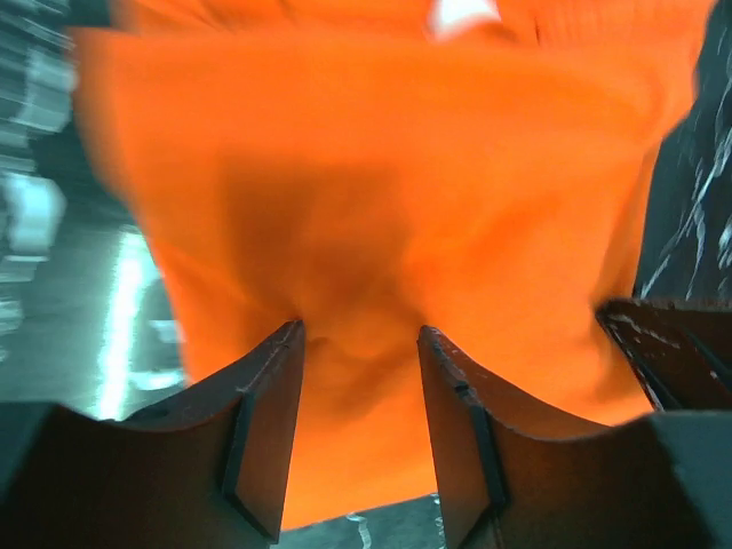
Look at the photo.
- Of the surface at (x=649, y=270) and the surface at (x=222, y=49), is the latter farther from the camera?
= no
- Tell which is farther away: the surface at (x=543, y=344) or the surface at (x=277, y=124).
= surface at (x=543, y=344)
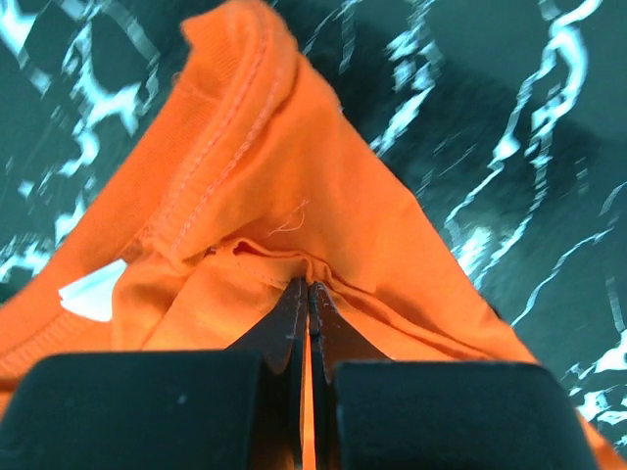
- Of the surface at (x=99, y=35) and the surface at (x=213, y=433), is the latter farther from the camera?
= no
- Tell which is farther away: the surface at (x=213, y=18) or the surface at (x=120, y=336).
= surface at (x=120, y=336)
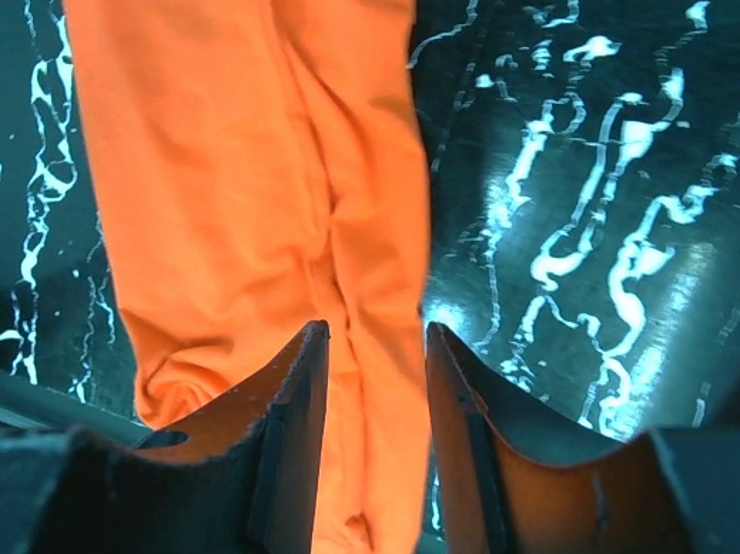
- Of the surface at (x=311, y=76) and the surface at (x=36, y=144), is the latter farther from the camera?
= yes
- Tell which is farther away: the surface at (x=23, y=277) or the surface at (x=344, y=120).
= surface at (x=23, y=277)
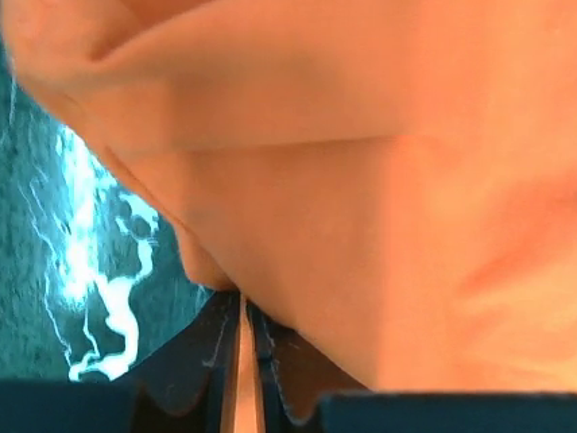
- Of the surface at (x=517, y=173) and the surface at (x=340, y=20), is the latter farther from the camera?
= no
